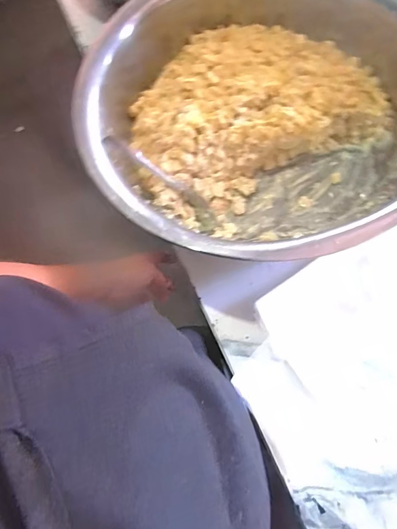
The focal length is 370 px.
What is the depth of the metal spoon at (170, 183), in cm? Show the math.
Edge pixels: (110, 134), (217, 227)
Real size across the line of sight ≈ 21.9 cm
Size in the image = sqrt((217 - 110)^2 + (227 - 134)^2) = 142 px
Depth = focal length * real size / size in the image = 370 * 21.9 / 142 = 57.1 cm
